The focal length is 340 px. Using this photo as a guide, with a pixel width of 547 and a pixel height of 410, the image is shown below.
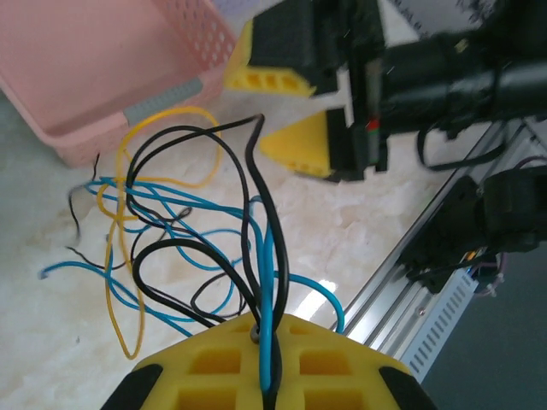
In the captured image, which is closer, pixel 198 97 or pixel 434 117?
pixel 434 117

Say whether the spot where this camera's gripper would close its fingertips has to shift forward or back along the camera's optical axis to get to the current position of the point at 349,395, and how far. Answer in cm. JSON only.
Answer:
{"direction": "back", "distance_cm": 3.4}

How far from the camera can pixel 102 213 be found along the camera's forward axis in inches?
13.17

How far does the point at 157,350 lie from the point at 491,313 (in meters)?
0.445

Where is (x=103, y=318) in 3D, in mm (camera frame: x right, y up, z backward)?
(-153, -103, -311)

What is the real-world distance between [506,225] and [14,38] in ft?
1.822

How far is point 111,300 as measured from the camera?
1.040 feet

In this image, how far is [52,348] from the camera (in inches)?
11.50

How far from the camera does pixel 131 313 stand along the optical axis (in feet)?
1.050

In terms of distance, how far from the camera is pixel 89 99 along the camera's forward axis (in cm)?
35.6

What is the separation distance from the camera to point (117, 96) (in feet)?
1.205

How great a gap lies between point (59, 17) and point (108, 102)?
0.370 ft

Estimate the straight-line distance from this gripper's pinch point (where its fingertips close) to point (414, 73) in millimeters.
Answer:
166

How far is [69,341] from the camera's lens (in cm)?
29.8

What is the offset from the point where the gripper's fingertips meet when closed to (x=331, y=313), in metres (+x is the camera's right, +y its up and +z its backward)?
(0.073, -0.088, -0.295)

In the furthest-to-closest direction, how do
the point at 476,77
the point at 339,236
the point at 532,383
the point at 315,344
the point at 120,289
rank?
1. the point at 532,383
2. the point at 339,236
3. the point at 120,289
4. the point at 476,77
5. the point at 315,344

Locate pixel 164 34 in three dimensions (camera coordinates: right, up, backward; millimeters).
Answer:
(-126, 211, -407)

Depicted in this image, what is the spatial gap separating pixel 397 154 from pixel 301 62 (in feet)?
1.203

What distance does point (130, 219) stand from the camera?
0.339 metres

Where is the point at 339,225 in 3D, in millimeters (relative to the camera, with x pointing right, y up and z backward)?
(90, -23, -424)

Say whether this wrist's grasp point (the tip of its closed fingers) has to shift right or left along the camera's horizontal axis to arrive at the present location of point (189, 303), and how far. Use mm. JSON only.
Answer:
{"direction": "left", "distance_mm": 80}

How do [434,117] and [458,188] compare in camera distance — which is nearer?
[434,117]

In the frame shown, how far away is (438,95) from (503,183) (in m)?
0.248

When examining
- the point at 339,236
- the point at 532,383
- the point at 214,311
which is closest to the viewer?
the point at 214,311

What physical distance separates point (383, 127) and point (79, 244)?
0.289 metres

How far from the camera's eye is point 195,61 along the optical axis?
41.2 cm

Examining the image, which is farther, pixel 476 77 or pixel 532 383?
pixel 532 383
